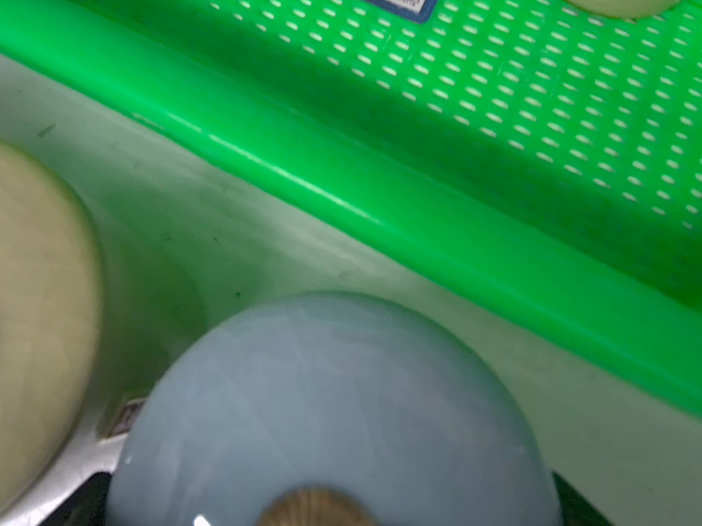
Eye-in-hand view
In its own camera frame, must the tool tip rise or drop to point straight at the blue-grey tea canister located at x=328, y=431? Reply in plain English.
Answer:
It has to go up to point at the blue-grey tea canister located at x=328, y=431.
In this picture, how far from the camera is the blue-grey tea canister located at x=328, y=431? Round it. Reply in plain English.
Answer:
7 cm from the camera.
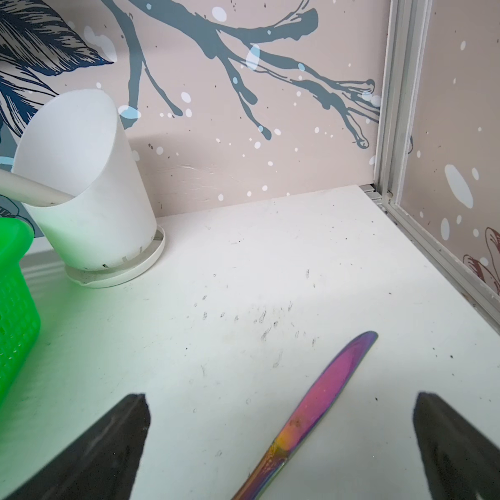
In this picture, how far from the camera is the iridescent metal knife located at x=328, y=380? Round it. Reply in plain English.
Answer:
22 cm from the camera.
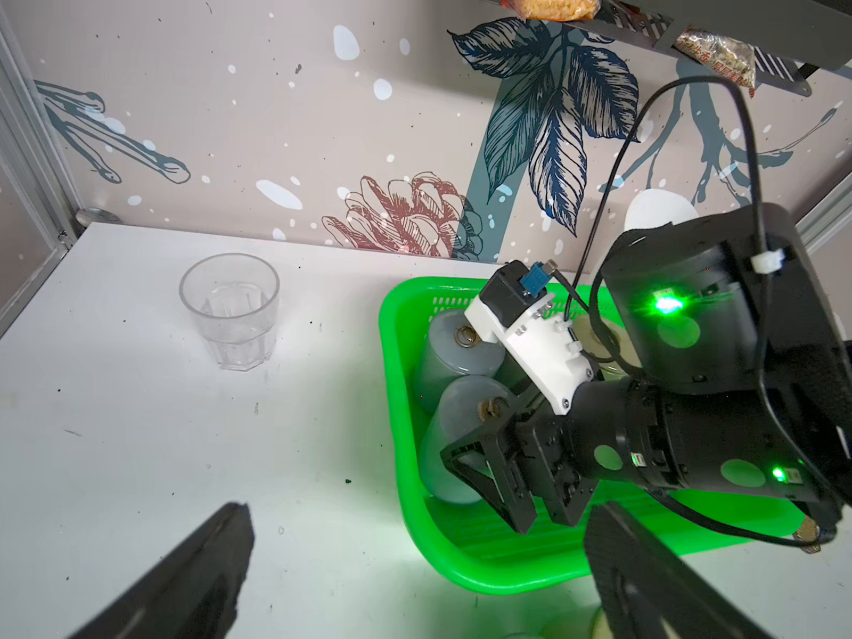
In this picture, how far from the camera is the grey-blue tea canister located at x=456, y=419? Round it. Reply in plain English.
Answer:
28 cm from the camera.
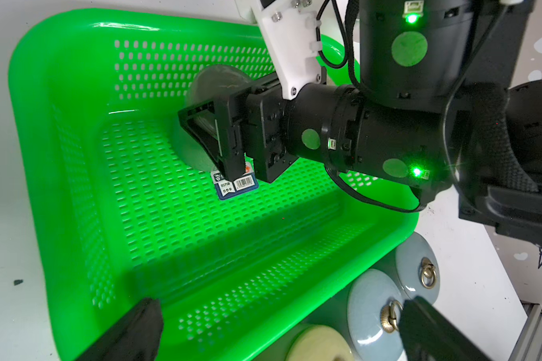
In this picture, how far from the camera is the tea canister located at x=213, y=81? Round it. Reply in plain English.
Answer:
25 cm from the camera.
